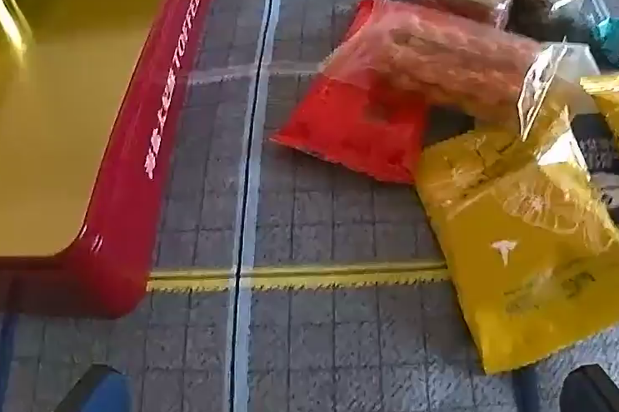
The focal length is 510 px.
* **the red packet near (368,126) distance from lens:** 21.5 centimetres
